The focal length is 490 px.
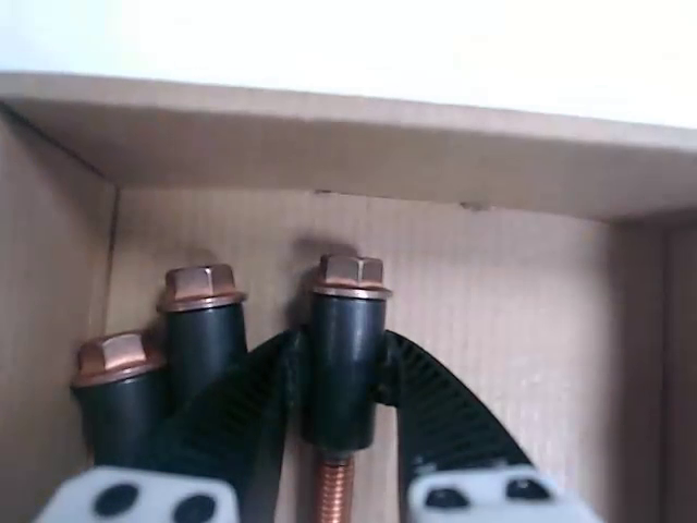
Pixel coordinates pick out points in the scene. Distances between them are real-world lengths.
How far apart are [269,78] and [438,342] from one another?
8.7cm

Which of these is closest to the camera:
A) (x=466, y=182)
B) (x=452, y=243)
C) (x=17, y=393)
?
(x=17, y=393)

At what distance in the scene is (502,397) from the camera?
0.480 feet

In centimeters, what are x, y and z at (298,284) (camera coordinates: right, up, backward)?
(-1.9, -0.7, -14.4)

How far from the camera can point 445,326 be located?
147 millimetres

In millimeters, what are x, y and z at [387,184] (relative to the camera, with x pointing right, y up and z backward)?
(7, 21, -135)

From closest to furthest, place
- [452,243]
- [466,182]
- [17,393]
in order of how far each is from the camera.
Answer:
[17,393]
[466,182]
[452,243]

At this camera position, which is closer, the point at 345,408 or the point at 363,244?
the point at 345,408

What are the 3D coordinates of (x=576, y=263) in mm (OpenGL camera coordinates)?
(66, 0, -151)

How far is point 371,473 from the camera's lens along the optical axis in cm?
14.5

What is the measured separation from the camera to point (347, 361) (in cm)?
11.8

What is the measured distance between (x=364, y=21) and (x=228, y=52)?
0.036 meters

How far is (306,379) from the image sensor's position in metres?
0.121

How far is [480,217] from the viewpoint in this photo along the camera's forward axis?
15.1cm

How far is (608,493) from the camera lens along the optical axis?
14.6cm

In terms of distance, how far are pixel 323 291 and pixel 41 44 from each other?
0.093 meters

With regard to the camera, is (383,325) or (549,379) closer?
(383,325)

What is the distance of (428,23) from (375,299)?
75 mm

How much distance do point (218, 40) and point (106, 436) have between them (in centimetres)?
10.2

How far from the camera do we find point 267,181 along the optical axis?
0.138m

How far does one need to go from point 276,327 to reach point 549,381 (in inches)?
3.26

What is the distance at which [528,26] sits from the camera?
0.134m

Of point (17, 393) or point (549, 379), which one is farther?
point (549, 379)
